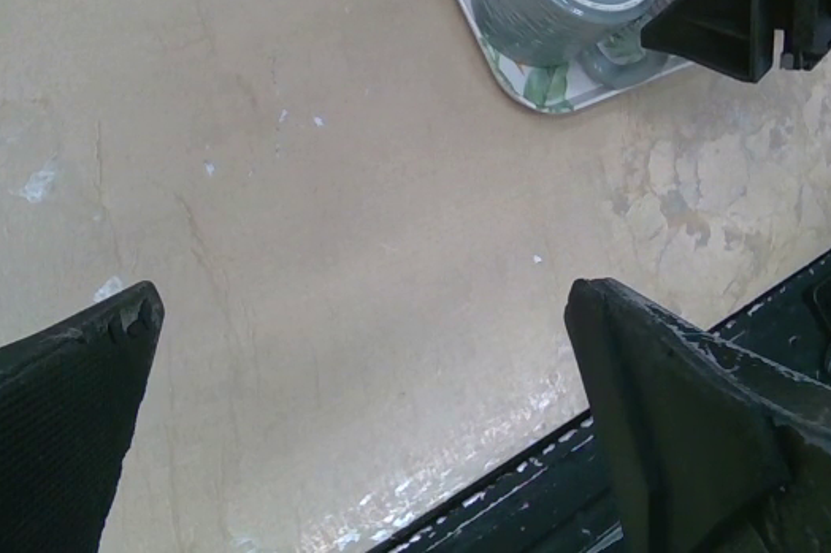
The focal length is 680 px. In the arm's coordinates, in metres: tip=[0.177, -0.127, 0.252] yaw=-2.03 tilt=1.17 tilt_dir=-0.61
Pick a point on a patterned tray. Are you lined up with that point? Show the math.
Patterned tray: pixel (555, 89)
Where the gripper would land, going straight down: (250, 359)
Error right in the image ≈ 0.195 m
Error up in the image ≈ 0.187 m
Image right, in the arm's axes = (cos(yaw), sin(yaw)) = (cos(-2.03), sin(-2.03)) = (-0.443, -0.896)
Image up, in the arm's axes = (-sin(yaw), cos(yaw)) = (0.896, -0.443)
Move = error right * image right + error up * image up = 0.195 * (-0.443, -0.896) + 0.187 * (0.896, -0.443) = (0.081, -0.258) m
Goal = tip + move = (0.177, -0.127) + (0.081, -0.258) = (0.258, -0.385) m
Length of the move = sqrt(0.081^2 + (-0.258)^2) = 0.270 m
Lined up (within 0.02 m)? 0.270 >= 0.02, so no
